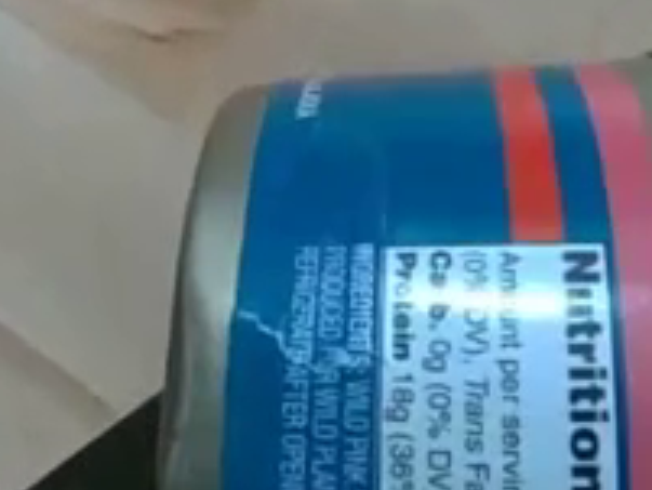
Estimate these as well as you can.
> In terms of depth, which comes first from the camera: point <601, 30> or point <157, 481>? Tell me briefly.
Of point <601, 30> and point <157, 481>, the lower depth value goes to point <157, 481>.
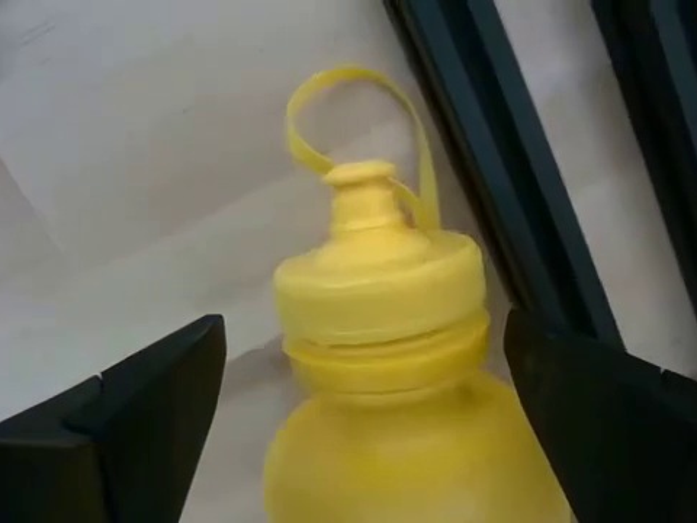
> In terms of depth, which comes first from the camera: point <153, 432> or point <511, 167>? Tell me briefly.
Of point <153, 432> and point <511, 167>, the lower depth value goes to point <153, 432>.
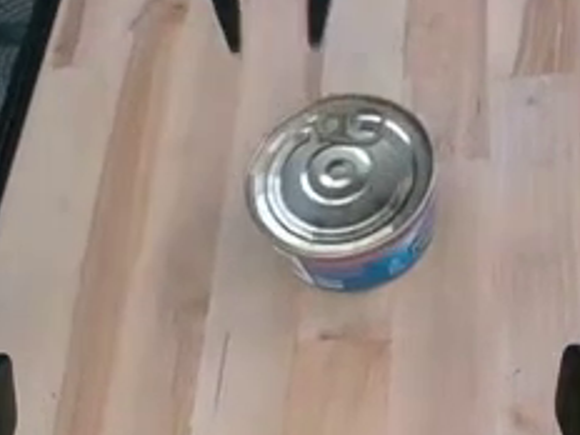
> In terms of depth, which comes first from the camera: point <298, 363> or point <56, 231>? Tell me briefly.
Of point <298, 363> and point <56, 231>, the lower depth value goes to point <298, 363>.
